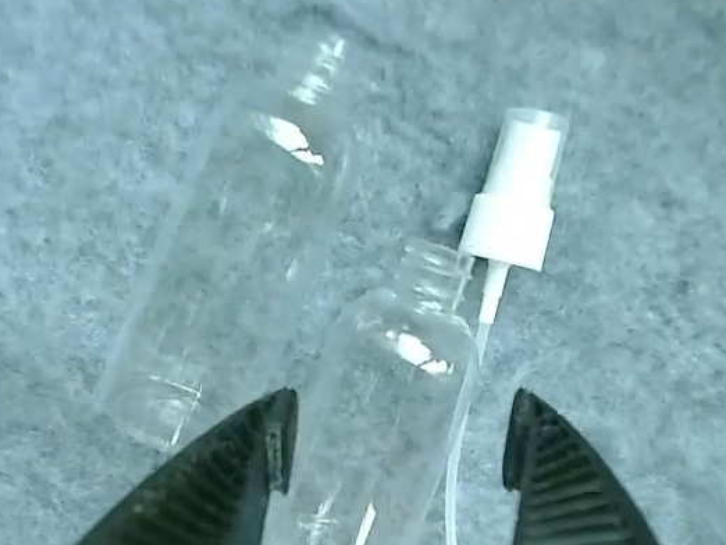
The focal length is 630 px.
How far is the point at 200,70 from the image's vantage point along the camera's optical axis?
18.5 centimetres

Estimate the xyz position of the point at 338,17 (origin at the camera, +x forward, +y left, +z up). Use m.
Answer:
(0.182, 0.007, 0.073)

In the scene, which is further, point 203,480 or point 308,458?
point 308,458

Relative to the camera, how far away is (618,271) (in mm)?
183

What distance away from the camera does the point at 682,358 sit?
18.4cm

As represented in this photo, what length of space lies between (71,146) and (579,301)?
0.157 meters

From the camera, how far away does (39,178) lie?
189mm

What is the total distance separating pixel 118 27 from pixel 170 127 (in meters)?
0.032

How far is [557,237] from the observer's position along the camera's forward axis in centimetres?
18.3

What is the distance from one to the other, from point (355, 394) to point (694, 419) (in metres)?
0.099

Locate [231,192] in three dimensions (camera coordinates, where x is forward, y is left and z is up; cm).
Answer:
(18.7, 3.9, 2.4)

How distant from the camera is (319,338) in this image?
0.619ft

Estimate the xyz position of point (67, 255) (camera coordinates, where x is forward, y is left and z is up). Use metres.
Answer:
(0.191, 0.090, 0.005)

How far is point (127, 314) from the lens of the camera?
191 mm

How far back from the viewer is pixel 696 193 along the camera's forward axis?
180 millimetres

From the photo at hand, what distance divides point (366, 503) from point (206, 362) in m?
0.066

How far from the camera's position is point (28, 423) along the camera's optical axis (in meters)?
0.195

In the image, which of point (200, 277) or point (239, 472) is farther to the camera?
point (200, 277)

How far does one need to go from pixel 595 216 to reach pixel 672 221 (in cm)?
2.1

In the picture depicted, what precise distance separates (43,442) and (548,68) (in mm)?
189

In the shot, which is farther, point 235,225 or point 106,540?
point 235,225
